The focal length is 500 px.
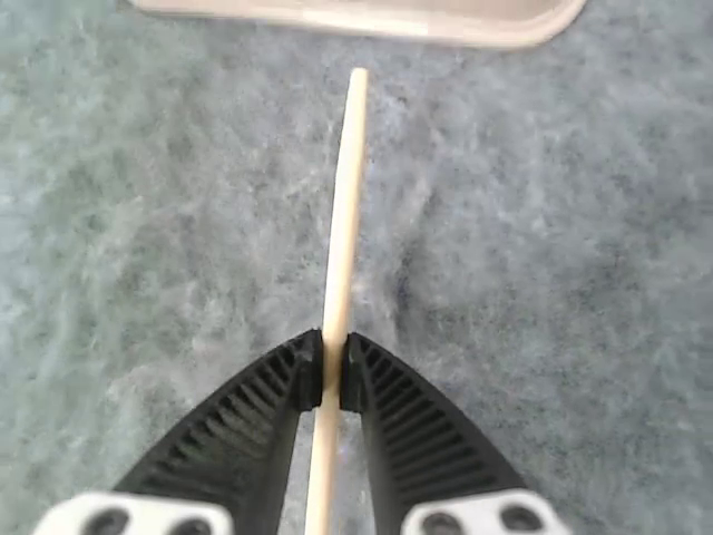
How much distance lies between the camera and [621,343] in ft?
0.42

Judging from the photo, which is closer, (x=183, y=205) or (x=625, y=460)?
(x=625, y=460)

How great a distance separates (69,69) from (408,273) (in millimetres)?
134

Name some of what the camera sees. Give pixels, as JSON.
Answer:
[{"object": "single wooden chopstick", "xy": [347, 201]}]

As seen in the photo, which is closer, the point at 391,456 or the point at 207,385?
the point at 391,456

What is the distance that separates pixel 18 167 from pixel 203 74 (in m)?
0.07

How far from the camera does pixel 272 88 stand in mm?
153

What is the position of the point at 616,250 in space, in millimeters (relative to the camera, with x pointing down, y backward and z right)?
(-5, -129, 64)

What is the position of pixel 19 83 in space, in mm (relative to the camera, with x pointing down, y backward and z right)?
(-64, -174, -121)

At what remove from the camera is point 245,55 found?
0.16 meters

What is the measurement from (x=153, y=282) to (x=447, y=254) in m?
0.09

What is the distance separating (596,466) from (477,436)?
0.05m

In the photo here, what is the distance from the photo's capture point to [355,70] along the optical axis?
139 mm

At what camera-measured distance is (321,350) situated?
12.4 cm

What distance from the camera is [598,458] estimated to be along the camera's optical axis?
5.00 inches

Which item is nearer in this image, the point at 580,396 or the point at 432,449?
the point at 432,449

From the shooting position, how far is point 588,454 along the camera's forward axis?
0.13 m

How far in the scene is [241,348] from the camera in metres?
0.15
